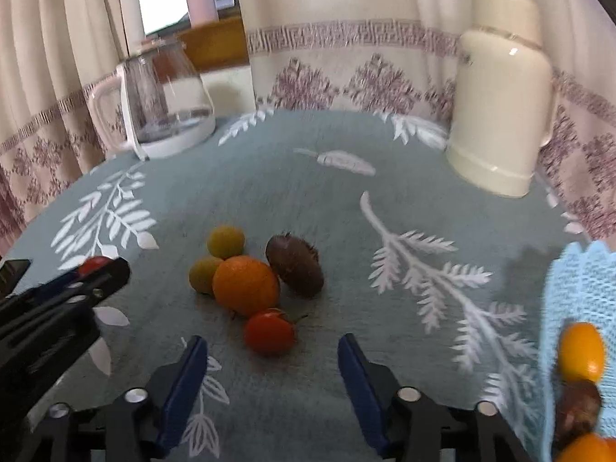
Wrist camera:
Input: What would you say the width of the small red tomato at (268,330) is in cm? Number only.
Output: 2.7
Input: What would you say the width of the orange at (246,285) is in cm? Number only.
Output: 4.0
Input: Work out how far the brown fruit at (294,260) is from the camera's viewpoint. Measure in cm. Number only.
Output: 16.1
